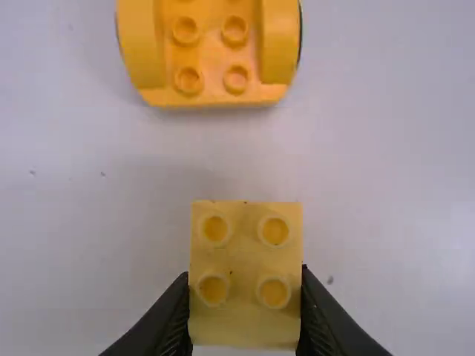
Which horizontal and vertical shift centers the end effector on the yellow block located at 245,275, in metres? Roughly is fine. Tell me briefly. 0.00 meters to the left and 0.01 meters up.
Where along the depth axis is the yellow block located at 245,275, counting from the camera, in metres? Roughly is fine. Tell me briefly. It's roughly 0.08 meters from the lens.
